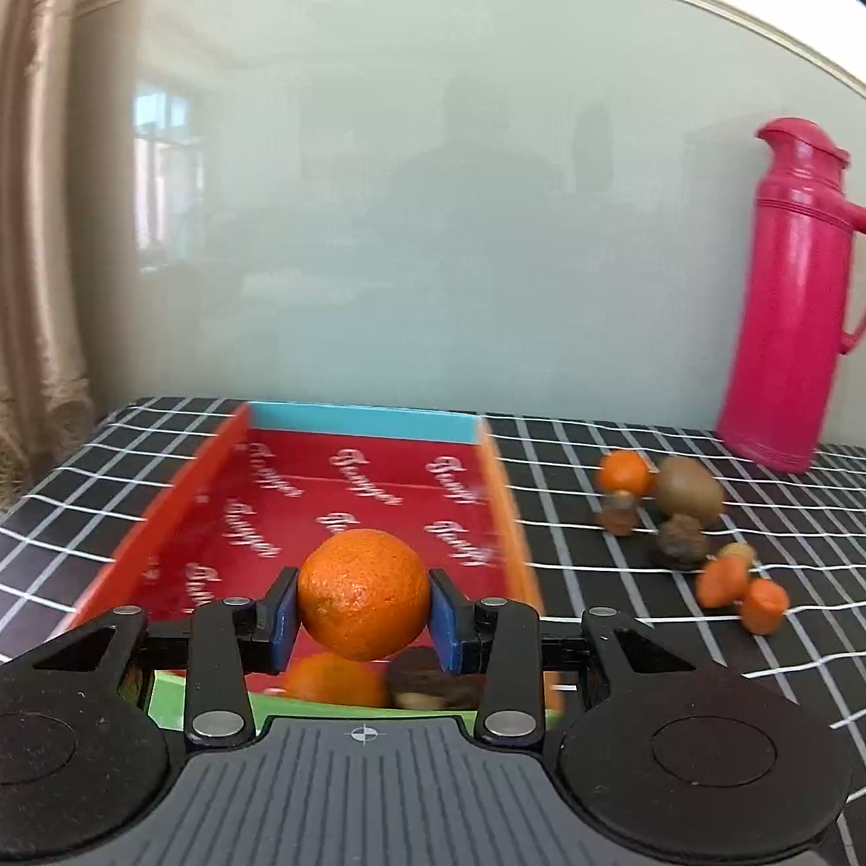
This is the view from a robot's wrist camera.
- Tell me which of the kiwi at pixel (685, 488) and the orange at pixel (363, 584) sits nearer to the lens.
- The orange.
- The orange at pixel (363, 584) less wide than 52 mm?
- Yep.
